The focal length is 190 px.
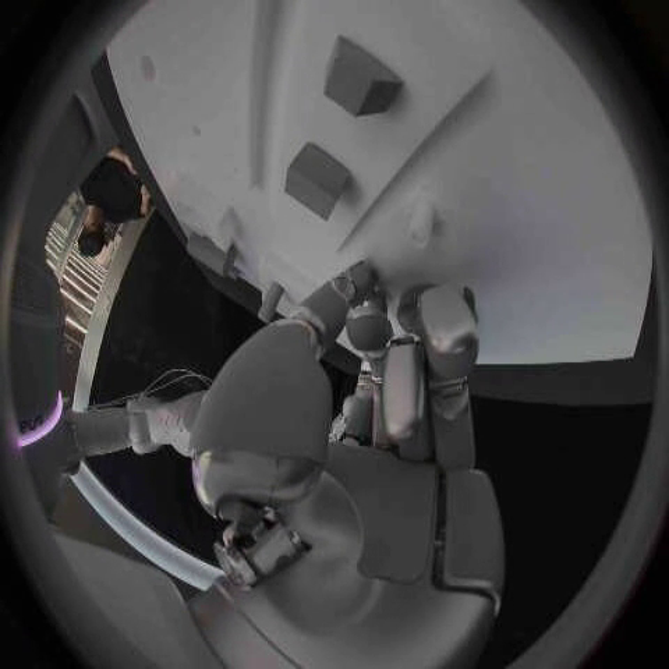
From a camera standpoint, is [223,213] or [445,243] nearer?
[445,243]

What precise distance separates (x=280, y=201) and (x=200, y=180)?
9.0 centimetres

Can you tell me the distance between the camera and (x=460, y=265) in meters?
0.086

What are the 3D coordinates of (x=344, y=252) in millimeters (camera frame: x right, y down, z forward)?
(6, -46, 127)

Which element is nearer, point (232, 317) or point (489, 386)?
point (489, 386)

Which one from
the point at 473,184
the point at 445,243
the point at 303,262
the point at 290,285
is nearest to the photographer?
the point at 473,184

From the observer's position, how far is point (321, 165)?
0.204ft

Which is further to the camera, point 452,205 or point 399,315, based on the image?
point 399,315

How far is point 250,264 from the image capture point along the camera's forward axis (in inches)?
8.78

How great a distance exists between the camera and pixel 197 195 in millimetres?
121

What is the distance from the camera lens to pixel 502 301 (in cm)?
8.5

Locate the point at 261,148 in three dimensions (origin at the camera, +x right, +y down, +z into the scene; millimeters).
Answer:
(-41, -82, 79)

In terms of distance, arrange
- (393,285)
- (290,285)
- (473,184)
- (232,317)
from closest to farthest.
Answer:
(473,184) < (393,285) < (290,285) < (232,317)

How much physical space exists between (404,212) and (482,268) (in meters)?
0.048

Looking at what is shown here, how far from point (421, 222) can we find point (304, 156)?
2.01 inches

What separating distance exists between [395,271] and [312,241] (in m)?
0.059

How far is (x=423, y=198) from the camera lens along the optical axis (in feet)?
0.225

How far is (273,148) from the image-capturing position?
77 millimetres

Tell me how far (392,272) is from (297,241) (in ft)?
0.238

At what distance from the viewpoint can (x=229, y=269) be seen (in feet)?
0.698

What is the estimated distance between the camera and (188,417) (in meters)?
0.272

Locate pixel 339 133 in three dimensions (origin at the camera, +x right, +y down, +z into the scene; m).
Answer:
(0.001, -0.060, 0.054)
